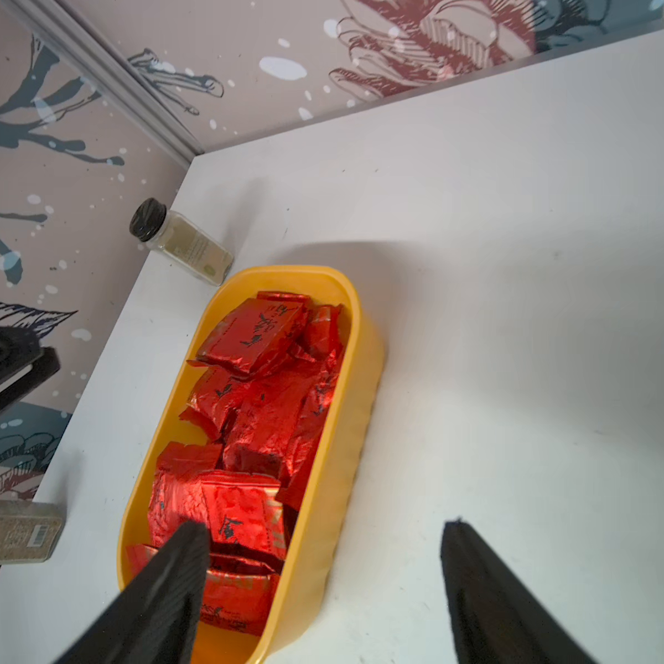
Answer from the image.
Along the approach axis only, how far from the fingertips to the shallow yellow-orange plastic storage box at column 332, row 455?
10.2 cm
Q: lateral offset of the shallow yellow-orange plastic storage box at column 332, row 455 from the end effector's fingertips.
right by 0.6 cm
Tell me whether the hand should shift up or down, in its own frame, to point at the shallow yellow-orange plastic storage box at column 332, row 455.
down
